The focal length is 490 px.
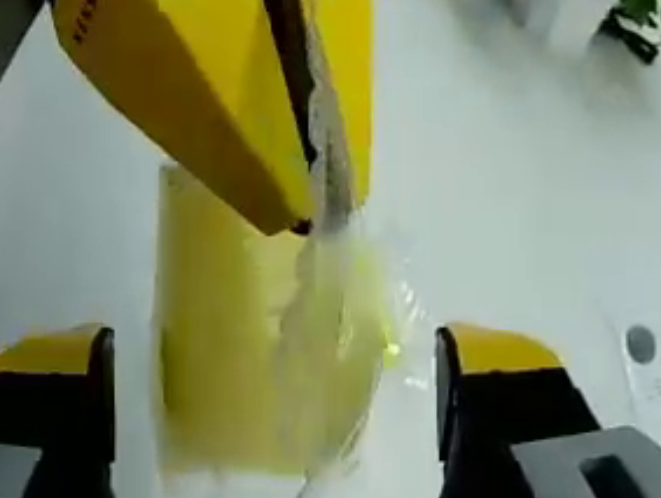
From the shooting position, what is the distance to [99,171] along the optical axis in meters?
0.370

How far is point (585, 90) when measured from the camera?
57.0 centimetres

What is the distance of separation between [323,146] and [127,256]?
31.7cm

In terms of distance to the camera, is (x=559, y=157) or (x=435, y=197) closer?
(x=435, y=197)

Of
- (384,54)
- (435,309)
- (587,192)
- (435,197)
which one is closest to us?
(435,309)

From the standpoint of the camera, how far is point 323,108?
6.3cm

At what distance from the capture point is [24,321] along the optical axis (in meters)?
0.299

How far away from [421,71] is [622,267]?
0.306 meters

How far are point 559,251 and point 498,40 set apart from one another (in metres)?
0.316

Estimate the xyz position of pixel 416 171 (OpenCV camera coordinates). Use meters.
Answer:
(0.079, -0.068, 0.442)

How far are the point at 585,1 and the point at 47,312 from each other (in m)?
0.675

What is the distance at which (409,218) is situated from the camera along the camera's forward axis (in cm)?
41.4

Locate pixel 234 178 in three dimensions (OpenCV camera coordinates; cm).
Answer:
(-1.3, -0.9, 6.4)

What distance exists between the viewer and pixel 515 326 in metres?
0.382

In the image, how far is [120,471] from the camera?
272 millimetres

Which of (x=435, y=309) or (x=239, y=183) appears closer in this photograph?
(x=239, y=183)

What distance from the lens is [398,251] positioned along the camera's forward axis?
15.61 inches

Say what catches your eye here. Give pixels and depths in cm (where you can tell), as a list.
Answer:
- clear silicone block (304,333)
- white table (648,192): 49.6 cm
